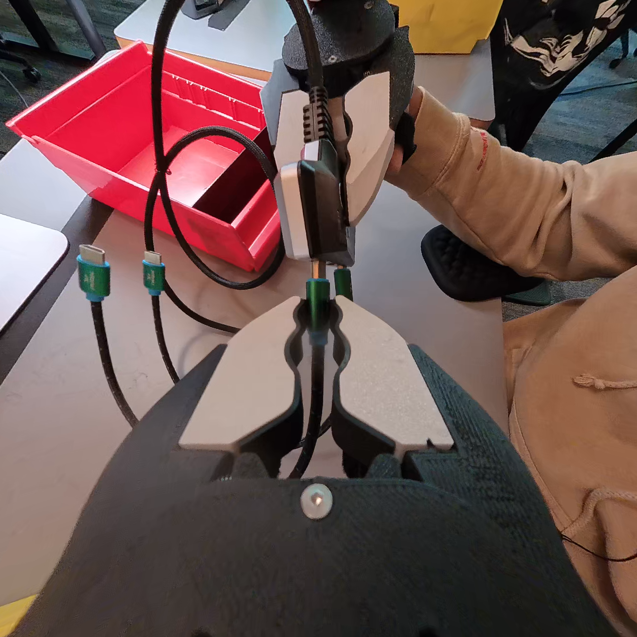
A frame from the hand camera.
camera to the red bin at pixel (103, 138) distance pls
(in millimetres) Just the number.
367
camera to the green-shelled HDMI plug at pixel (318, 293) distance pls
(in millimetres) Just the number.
126
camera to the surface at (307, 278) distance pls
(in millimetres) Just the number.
364
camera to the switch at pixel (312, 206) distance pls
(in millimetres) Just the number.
113
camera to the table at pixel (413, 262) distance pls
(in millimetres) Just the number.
388
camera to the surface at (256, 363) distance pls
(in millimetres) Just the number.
86
